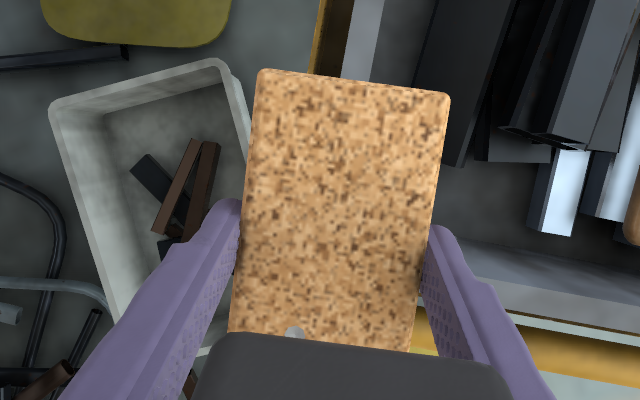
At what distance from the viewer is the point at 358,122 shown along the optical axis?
0.145 metres

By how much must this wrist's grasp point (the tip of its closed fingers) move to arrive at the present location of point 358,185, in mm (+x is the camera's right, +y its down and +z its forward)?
(8, -16, -20)

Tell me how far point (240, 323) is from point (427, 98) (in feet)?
0.310

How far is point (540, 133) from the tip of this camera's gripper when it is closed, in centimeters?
16.3

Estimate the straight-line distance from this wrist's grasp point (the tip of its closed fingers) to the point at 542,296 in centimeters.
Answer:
13.6

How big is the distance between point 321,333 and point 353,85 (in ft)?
0.266

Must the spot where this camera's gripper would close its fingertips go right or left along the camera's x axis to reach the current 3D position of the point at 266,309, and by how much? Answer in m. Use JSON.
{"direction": "left", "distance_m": 0.022}

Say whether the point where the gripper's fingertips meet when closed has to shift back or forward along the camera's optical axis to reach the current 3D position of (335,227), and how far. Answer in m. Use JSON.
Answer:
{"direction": "back", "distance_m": 0.019}

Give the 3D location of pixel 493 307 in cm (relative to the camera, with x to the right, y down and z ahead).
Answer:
(4.4, 2.8, 11.9)

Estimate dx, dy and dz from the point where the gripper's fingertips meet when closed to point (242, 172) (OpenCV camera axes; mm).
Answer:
(-165, -69, 796)

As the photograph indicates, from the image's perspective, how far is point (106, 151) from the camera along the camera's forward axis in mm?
938

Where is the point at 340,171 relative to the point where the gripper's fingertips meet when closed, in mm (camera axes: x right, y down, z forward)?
(2, -21, -21)

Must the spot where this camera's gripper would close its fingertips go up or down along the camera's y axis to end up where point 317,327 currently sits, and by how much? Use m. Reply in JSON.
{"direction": "down", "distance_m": 0.030}

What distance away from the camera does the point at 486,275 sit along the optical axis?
243mm

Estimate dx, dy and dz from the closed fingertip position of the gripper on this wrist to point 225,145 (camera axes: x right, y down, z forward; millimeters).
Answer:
(-200, -125, 790)

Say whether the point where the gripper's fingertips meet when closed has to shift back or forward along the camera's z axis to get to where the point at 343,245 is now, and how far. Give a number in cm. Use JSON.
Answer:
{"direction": "back", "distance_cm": 1.8}

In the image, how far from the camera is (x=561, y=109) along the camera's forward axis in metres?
0.252

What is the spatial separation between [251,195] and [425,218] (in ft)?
0.185

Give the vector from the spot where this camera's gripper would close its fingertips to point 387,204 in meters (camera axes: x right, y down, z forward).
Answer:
(0.017, -0.010, -0.020)

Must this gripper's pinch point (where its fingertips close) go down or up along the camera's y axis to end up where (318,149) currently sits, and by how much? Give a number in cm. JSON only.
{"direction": "up", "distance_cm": 2.8}
